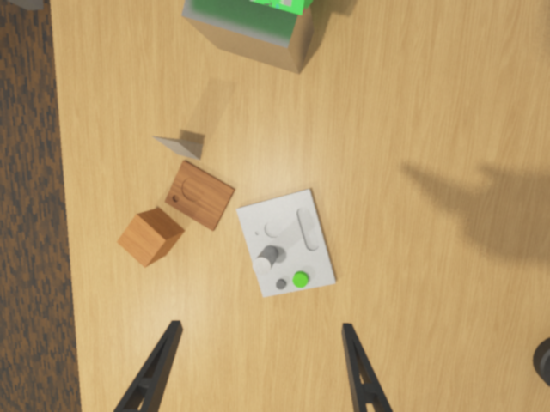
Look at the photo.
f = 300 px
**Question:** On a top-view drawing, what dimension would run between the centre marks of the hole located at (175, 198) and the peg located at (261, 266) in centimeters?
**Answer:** 19.0

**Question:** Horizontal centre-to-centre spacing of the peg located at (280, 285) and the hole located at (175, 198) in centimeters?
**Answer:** 23.2

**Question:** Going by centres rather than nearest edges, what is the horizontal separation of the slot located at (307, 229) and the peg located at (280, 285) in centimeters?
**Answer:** 10.4

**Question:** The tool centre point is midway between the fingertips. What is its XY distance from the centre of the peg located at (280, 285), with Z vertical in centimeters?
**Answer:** 15.6

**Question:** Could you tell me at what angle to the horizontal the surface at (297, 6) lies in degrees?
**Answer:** 45

